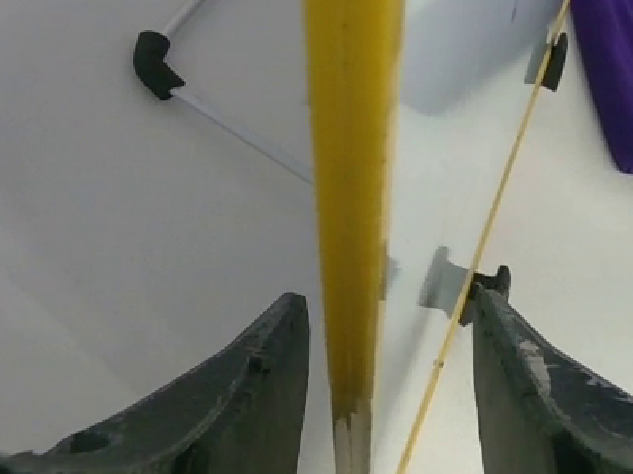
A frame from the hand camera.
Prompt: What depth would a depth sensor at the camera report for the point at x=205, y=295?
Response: Approx. 23 centimetres.

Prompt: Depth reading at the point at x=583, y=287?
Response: Approx. 34 centimetres.

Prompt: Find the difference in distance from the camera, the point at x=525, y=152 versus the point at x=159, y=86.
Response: Approx. 10 centimetres.

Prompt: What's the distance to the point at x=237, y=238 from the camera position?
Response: Approx. 25 centimetres.

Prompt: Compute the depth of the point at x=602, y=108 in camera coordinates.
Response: Approx. 40 centimetres.

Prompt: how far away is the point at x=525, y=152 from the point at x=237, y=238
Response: Approx. 18 centimetres.

